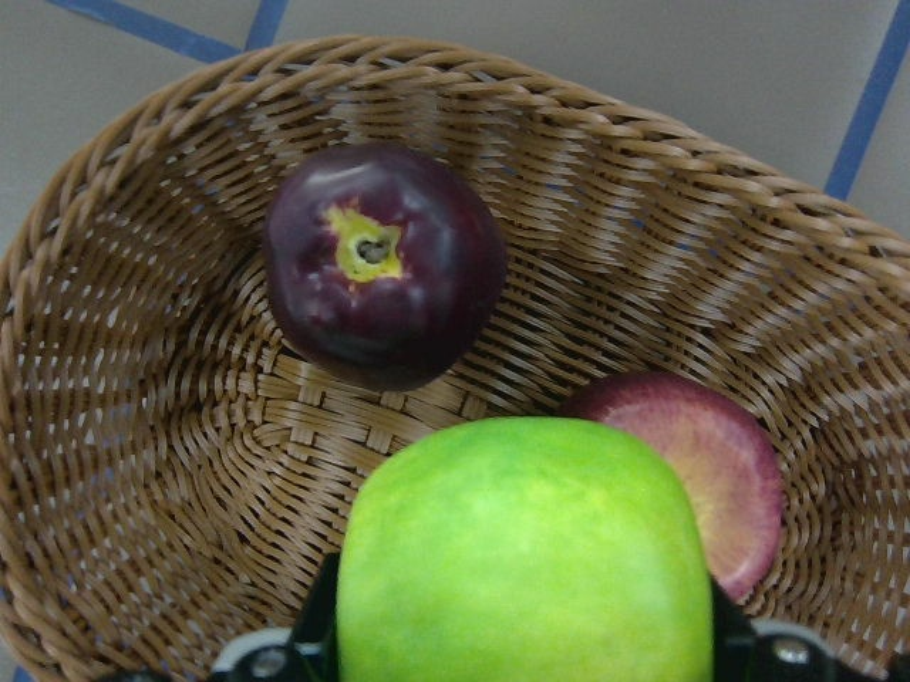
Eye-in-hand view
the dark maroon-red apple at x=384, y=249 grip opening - 0.069m
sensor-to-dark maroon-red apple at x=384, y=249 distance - 0.176m
